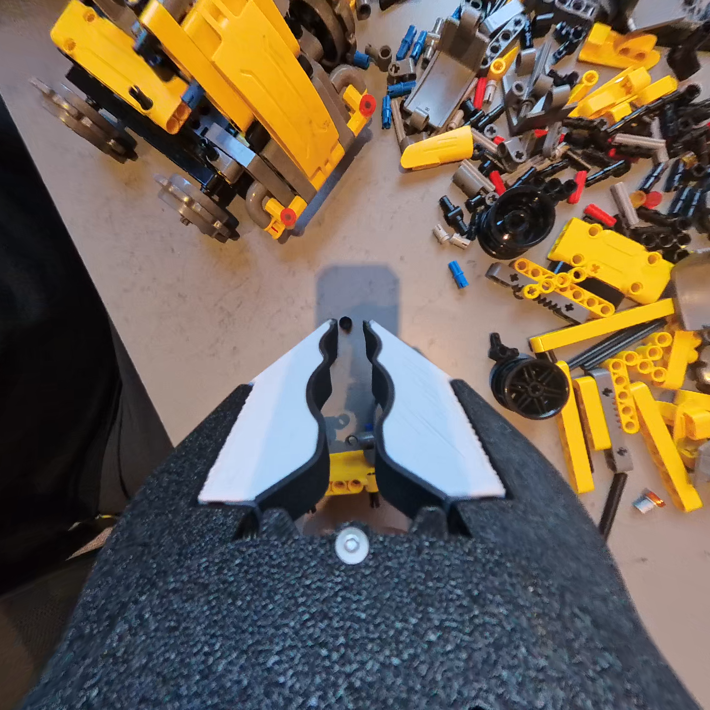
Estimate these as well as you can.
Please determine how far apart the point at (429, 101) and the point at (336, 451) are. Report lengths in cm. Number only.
19.9

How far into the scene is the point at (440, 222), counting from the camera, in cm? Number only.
16.9

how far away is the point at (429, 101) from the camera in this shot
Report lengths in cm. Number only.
15.8

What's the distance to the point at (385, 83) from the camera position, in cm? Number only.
16.9

